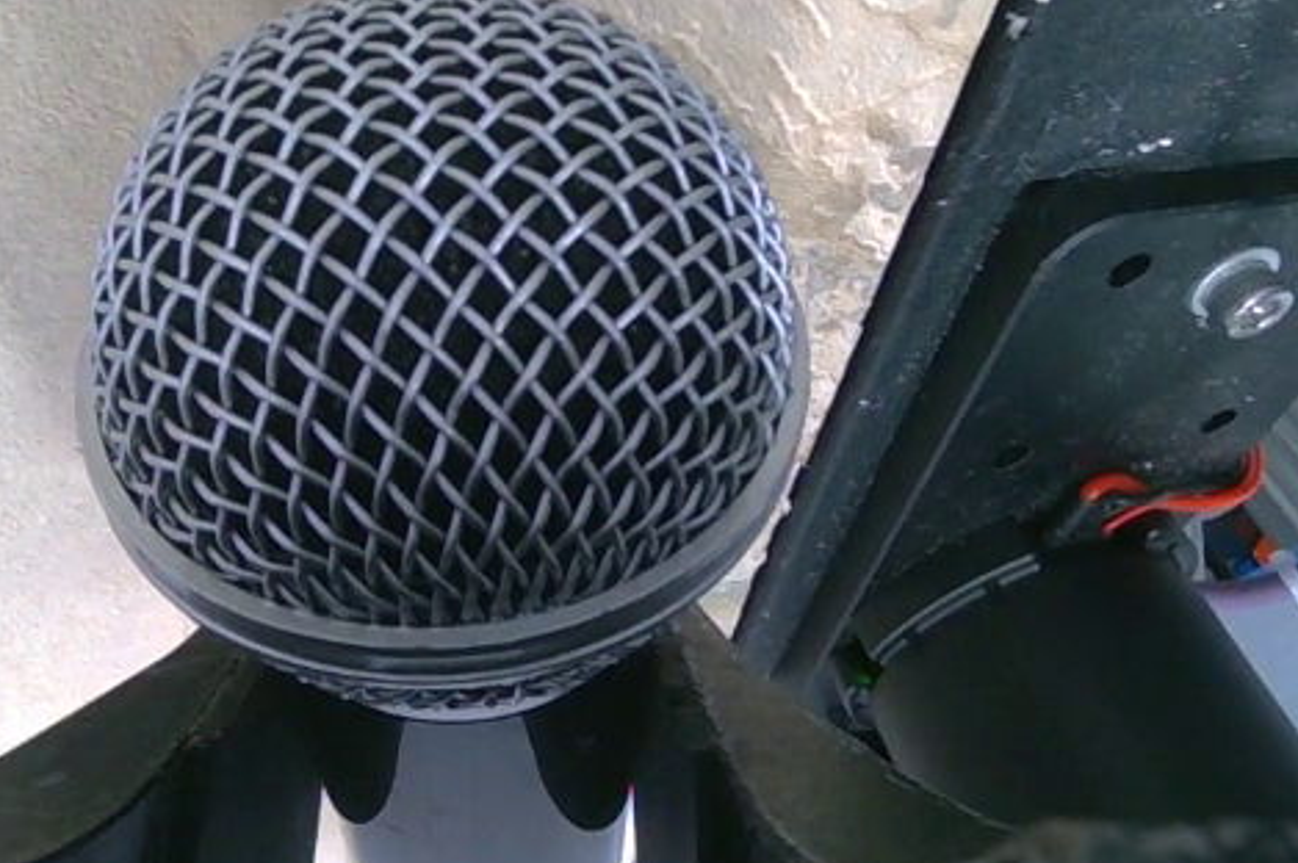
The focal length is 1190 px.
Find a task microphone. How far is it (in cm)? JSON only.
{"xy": [438, 374], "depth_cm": 8.3}
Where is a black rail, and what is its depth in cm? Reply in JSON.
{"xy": [1180, 12], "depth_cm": 13.6}
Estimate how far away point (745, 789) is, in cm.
7.7
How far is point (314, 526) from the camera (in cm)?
8.8
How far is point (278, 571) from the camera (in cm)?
9.0
